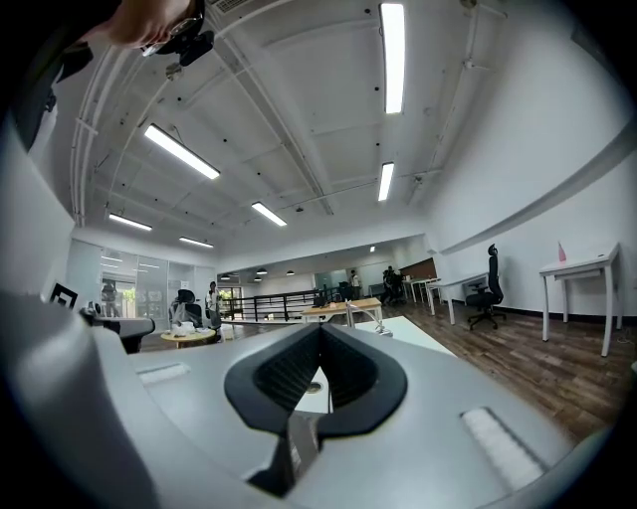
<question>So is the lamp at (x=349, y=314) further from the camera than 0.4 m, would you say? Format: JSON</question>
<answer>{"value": true}</answer>
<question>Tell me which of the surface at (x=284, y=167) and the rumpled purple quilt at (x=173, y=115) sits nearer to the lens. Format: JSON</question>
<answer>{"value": null}</answer>
